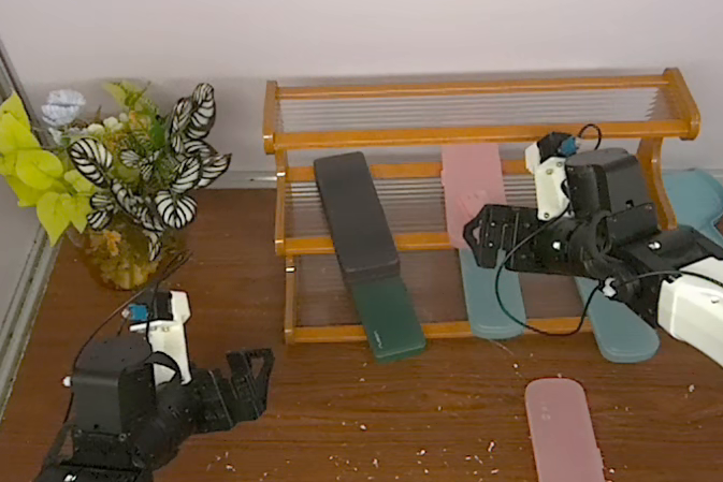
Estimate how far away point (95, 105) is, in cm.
99.2
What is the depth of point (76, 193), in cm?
91.0
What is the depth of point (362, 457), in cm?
93.9
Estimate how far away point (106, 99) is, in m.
1.004
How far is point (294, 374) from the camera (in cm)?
101.9
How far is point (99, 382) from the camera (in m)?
0.610
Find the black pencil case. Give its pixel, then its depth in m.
(366, 246), 0.942 m
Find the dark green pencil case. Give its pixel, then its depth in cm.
(392, 324), 103.0 cm
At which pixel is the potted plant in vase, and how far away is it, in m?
(114, 181), 0.880 m
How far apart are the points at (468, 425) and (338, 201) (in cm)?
32.3
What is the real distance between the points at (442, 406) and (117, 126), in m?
0.543
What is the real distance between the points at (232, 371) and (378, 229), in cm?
28.4
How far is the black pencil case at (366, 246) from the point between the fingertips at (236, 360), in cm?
21.2
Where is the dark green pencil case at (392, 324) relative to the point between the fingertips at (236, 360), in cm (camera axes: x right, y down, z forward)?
17.1, -1.9, 19.3
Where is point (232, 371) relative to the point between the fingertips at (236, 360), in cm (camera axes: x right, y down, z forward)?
1.2, -0.2, -9.0
